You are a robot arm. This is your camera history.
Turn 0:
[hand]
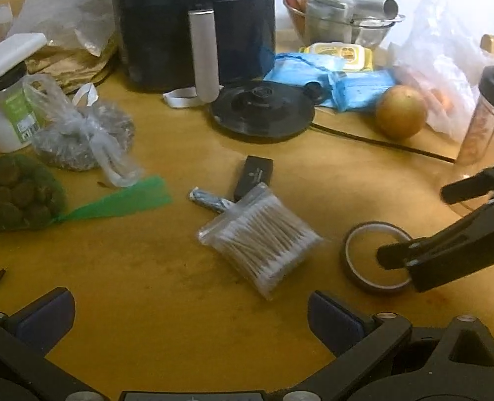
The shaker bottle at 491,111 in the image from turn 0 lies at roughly 30.8 centimeters from the camera.
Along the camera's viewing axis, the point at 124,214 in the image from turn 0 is 38.2 centimeters out.
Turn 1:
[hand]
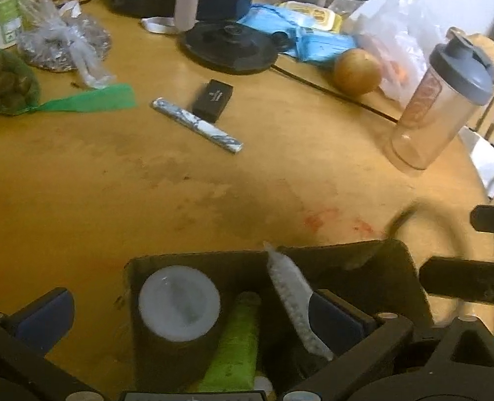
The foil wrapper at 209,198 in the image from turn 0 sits 39.1 centimeters from the camera.
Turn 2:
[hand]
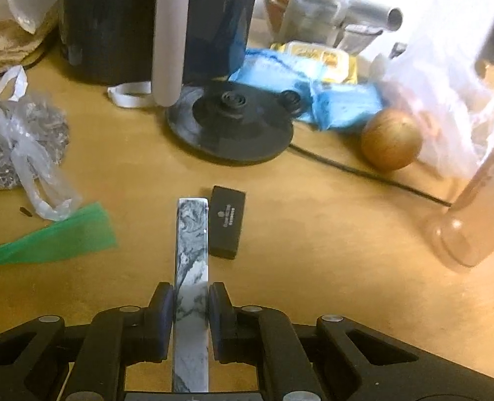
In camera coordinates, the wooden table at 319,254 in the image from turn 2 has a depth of 33.7 centimeters.
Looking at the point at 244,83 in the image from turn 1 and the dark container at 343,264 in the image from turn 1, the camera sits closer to the dark container at 343,264 in the image from turn 1.
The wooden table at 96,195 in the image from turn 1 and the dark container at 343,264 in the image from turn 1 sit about 23.9 centimeters from each other.
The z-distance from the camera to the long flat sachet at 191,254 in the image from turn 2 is 14.1 centimeters.
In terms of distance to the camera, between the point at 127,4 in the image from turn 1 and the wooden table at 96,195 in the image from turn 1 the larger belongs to the point at 127,4 in the image from turn 1.
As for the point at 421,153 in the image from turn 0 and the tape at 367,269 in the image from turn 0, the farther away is the point at 421,153 in the image from turn 0.
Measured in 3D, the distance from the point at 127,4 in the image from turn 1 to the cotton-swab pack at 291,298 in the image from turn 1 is 54.0 centimeters.
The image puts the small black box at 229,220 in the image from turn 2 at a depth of 31.7 centimeters.
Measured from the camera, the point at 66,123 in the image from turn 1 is 37.8 centimeters away.
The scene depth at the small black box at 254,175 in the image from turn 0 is 40.9 centimeters.
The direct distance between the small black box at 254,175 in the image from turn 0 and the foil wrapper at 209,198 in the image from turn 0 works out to 5.7 centimeters.
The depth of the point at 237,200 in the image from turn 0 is 39.4 centimeters.
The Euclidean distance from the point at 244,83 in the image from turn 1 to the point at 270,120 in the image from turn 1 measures 7.7 centimeters.
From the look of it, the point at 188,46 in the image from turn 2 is 40.1 centimeters from the camera.
